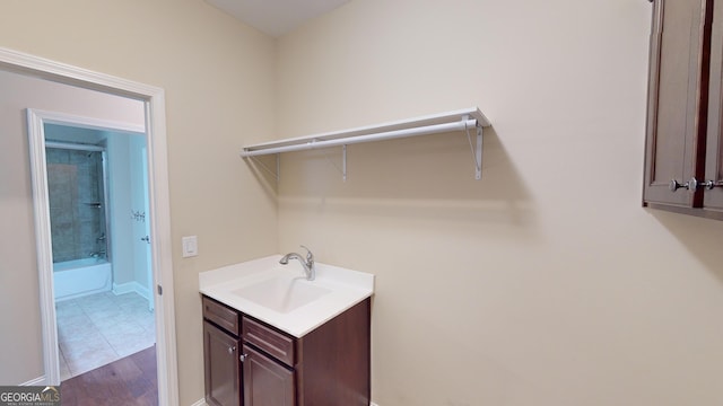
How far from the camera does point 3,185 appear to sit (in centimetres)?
185

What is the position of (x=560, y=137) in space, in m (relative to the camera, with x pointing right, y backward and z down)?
(0.85, -1.19, -0.28)

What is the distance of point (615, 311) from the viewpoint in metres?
1.11

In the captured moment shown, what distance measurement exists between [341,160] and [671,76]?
58.1 inches

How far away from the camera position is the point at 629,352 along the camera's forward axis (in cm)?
109

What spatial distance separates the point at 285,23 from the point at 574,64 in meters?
1.81

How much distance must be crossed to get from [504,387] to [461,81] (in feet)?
4.99

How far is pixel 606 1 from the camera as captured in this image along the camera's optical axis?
42.5 inches

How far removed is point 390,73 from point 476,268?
1.19 meters

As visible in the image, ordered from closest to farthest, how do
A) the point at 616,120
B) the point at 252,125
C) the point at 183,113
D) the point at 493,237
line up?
the point at 616,120
the point at 493,237
the point at 183,113
the point at 252,125

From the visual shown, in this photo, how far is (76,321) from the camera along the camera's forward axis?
3.08 metres

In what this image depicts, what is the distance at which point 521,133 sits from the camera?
1272 mm

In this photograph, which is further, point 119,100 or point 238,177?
point 119,100

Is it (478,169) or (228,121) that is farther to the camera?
(228,121)

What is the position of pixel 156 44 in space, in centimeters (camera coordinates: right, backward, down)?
(-116, -158, -90)

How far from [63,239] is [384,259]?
5017 millimetres

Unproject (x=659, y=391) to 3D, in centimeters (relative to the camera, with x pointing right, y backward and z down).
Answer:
(111, -104, 71)

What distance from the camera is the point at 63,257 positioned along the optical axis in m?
4.03

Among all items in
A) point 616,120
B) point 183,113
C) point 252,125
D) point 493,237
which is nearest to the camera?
point 616,120

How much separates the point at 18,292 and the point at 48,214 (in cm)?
55

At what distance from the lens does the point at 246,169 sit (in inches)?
80.0

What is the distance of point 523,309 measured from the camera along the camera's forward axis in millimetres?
1294

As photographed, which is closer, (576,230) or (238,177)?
(576,230)
